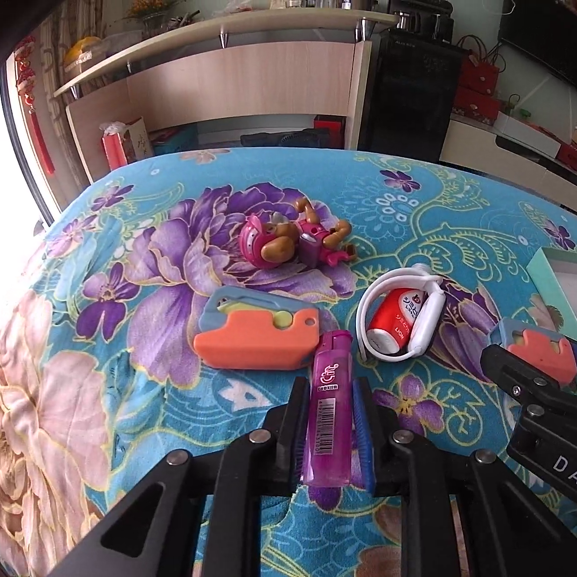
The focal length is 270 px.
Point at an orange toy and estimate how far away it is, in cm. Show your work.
Location: (247, 341)
Edges: (255, 309), (257, 368)
Span in pixels = √((257 − 255)² + (368 − 309)²) = 59 px
Real span ≈ 3.3 cm
Depth = focal length × real span ÷ span in pixels = 270 × 3.3 ÷ 59 = 15.1 cm
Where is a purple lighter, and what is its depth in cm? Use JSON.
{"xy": [328, 439], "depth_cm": 10.1}
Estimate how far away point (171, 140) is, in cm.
102.5
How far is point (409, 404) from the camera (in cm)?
14.5
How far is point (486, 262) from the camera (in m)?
0.219
